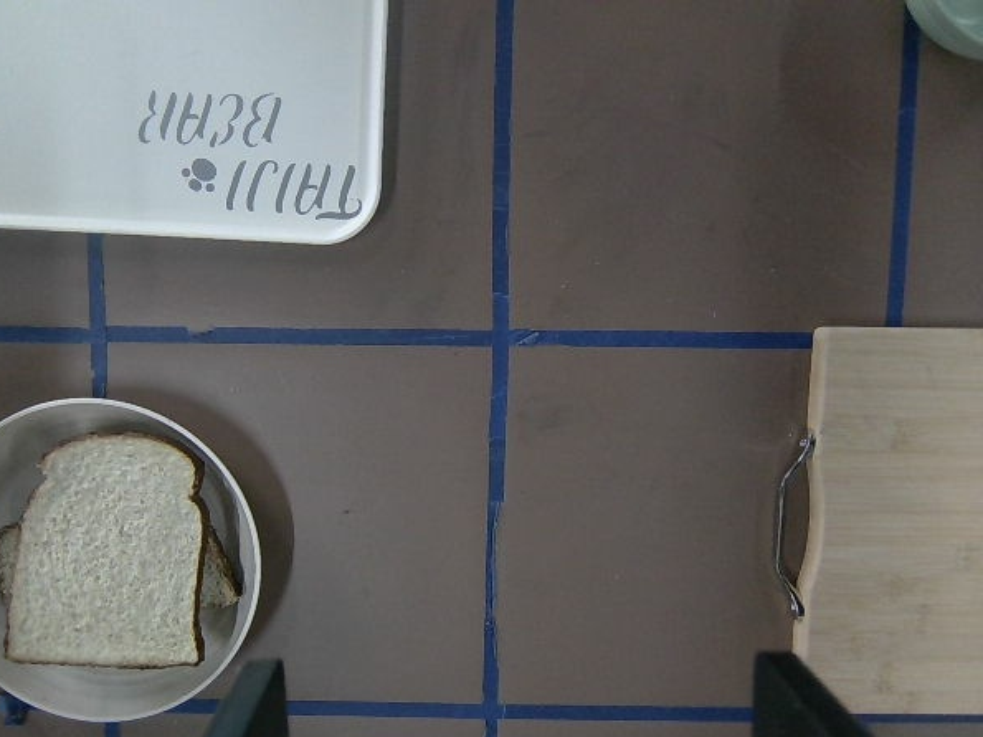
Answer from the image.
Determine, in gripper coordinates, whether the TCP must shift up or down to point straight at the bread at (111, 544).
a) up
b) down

b

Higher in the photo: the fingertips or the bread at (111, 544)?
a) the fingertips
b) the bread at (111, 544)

b

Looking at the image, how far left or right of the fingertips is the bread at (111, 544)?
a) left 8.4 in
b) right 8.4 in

a

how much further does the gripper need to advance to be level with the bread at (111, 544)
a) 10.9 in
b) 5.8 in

a

